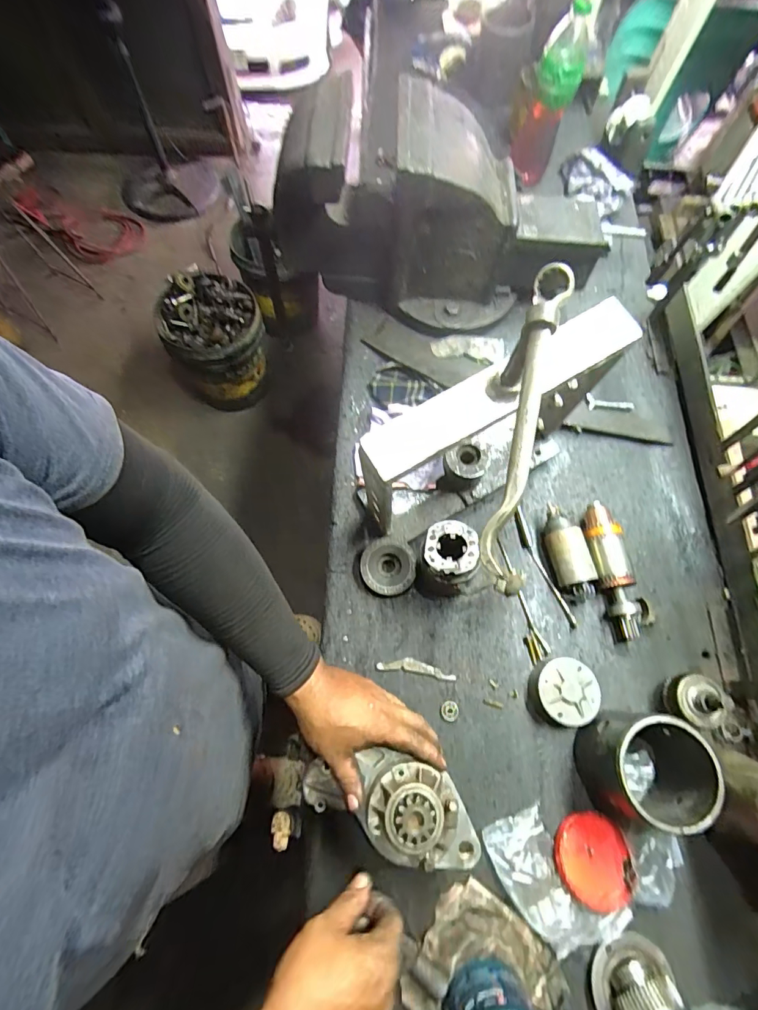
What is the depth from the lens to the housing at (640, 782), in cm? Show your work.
Edge pixels: (576, 770), (722, 770)
Real size across the view ~ 16.8 cm
Size in the image = 722 - 576 = 146 px
Focal length ~ 450 px
Distance = focal length * real size / size in the image = 450 * 16.8 / 146 = 51.8 cm
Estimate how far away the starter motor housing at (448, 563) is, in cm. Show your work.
Edge pixels: (448, 519), (448, 598)
Real size across the view ~ 10.6 cm
Size in the image = 598 - 519 = 79 px
Distance = focal length * real size / size in the image = 450 * 10.6 / 79 = 60.4 cm
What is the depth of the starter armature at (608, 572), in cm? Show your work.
Edge pixels: (593, 501), (633, 640)
Real size across the view ~ 20.6 cm
Size in the image = sqrt((633 - 593)**2 + (640 - 501)**2) = 145 px
Distance = focal length * real size / size in the image = 450 * 20.6 / 145 = 63.9 cm
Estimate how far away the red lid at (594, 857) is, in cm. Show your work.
Edge pixels: (594, 811), (594, 913)
Real size across the view ~ 11.8 cm
Size in the image = 913 - 811 = 102 px
Distance = focal length * real size / size in the image = 450 * 11.8 / 102 = 52.1 cm
